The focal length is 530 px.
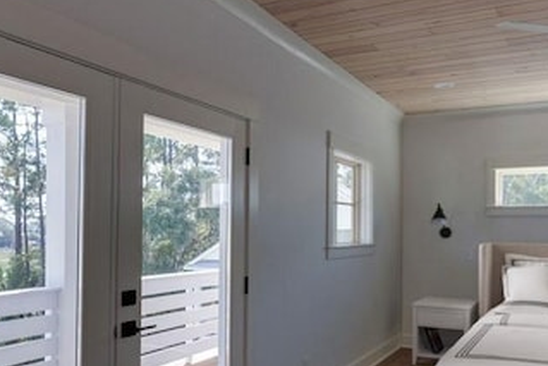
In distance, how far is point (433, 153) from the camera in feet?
17.7

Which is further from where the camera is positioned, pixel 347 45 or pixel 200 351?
pixel 347 45

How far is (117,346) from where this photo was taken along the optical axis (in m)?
2.14

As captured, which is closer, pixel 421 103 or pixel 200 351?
pixel 200 351

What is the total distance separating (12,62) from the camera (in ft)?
6.04

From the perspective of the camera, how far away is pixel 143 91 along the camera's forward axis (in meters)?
2.33

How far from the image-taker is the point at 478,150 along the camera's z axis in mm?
5184

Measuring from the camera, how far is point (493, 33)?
3.27 m

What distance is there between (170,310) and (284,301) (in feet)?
3.25

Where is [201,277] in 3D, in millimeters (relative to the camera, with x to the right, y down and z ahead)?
(-351, 481, 2663)

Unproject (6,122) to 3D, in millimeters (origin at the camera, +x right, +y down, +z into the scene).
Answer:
(-877, -188, 1897)

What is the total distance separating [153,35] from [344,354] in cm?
282

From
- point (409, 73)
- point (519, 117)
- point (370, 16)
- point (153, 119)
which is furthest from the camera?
point (519, 117)

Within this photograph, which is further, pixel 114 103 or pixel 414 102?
pixel 414 102

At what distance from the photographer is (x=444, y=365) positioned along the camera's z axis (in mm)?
2652

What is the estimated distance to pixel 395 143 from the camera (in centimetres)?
545

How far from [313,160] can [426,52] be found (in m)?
1.09

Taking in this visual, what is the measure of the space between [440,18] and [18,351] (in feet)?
8.84

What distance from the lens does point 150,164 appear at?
239 cm

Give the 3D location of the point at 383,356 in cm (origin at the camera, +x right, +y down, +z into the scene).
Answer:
(107, 168, 487)

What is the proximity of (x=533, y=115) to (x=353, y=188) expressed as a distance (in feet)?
6.47

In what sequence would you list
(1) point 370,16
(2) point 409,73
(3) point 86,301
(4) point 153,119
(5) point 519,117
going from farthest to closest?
(5) point 519,117 > (2) point 409,73 > (1) point 370,16 > (4) point 153,119 > (3) point 86,301

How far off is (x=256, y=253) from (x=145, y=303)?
0.84 m
